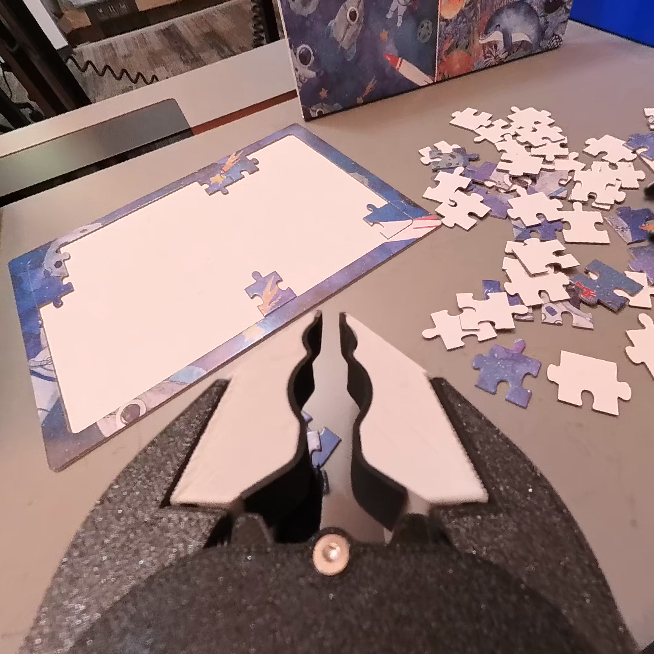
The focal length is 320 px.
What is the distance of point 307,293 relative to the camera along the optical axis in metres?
0.228

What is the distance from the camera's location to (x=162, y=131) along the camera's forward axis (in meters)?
0.391

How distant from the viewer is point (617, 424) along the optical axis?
154 millimetres

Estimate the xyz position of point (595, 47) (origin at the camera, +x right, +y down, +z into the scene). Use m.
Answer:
(0.294, -0.303, 0.363)

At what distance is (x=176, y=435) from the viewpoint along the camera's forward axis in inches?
3.01

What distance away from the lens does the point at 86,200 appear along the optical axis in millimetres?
332

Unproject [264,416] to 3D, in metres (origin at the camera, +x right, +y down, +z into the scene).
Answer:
(-0.016, 0.023, 0.081)

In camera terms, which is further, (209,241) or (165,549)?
(209,241)

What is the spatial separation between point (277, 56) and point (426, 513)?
577mm

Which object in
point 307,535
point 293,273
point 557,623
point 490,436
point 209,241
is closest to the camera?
point 557,623

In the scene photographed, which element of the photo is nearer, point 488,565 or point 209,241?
point 488,565

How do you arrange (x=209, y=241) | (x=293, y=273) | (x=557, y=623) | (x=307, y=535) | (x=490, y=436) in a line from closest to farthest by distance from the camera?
(x=557, y=623)
(x=490, y=436)
(x=307, y=535)
(x=293, y=273)
(x=209, y=241)

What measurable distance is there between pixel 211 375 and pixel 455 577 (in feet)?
0.598

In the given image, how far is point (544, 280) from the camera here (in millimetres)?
204

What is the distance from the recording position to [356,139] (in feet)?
1.077

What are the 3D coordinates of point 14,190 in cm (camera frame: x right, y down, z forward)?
(-33.1, -14.2, 36.0)

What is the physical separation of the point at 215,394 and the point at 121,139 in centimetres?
43.4

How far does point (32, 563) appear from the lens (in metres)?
0.157

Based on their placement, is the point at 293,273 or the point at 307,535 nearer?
the point at 307,535

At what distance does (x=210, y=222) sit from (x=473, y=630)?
0.303m

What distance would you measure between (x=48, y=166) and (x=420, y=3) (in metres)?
0.422

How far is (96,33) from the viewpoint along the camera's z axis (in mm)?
2859

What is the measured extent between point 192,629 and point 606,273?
0.859 feet
